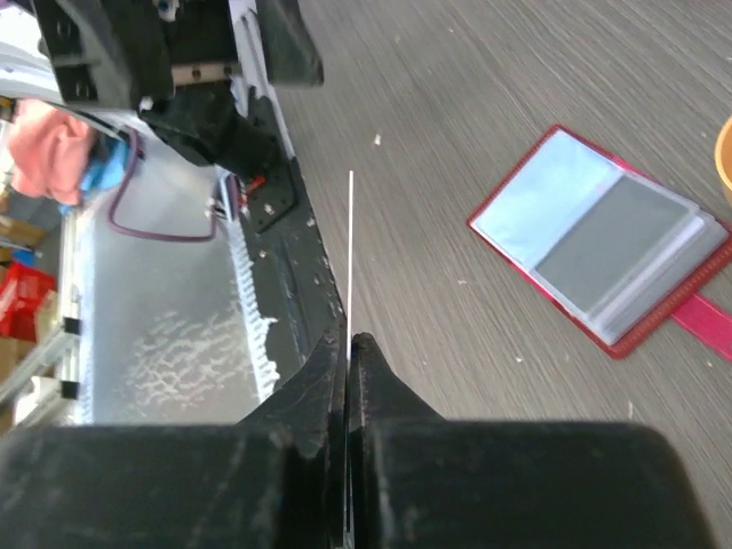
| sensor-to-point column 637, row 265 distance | 11.8 inches |
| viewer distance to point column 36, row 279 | 119.7 inches |
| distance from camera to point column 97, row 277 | 32.8 inches |
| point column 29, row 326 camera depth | 110.2 inches |
